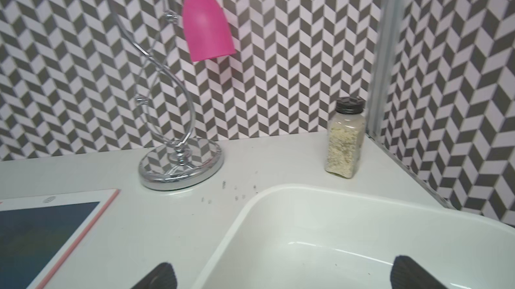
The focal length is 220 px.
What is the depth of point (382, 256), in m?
0.22
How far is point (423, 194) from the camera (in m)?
0.32
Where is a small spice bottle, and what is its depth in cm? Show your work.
Pixel: (347, 124)
Edge pixels: (328, 134), (363, 139)
Span in the image = √((363 - 328)² + (139 - 134)²) = 35 px
Physical span ≈ 5.5 cm
Distance = focal length · physical span / span in the image = 220 · 5.5 / 35 = 34.6 cm
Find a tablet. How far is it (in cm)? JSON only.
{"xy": [7, 247], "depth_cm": 25.6}
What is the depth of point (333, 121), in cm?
33.9
